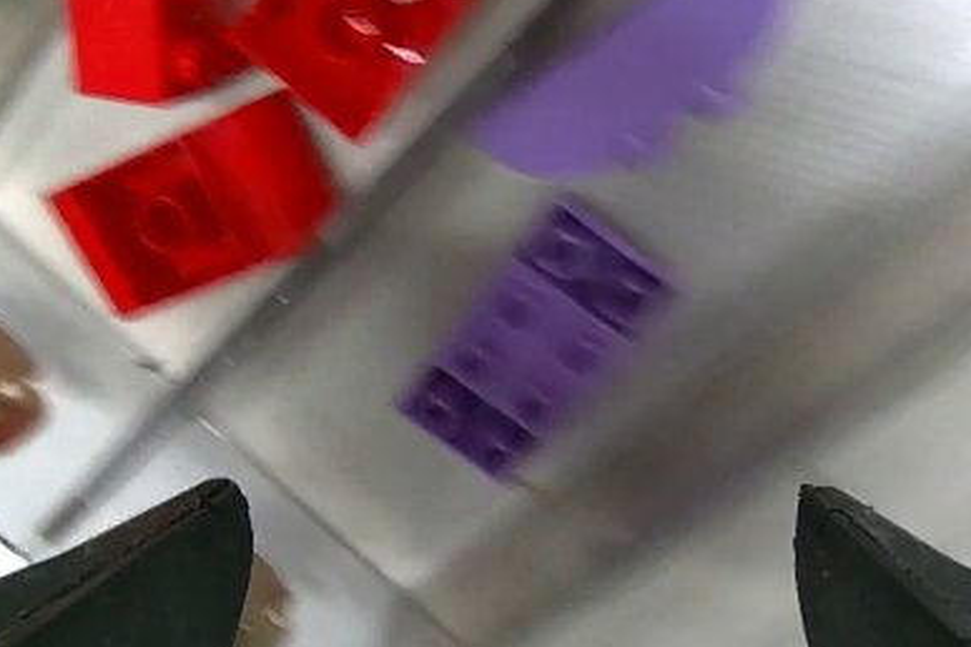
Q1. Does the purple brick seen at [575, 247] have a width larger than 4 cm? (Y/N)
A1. N

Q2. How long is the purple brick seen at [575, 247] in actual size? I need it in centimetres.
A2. About 2.9 cm.

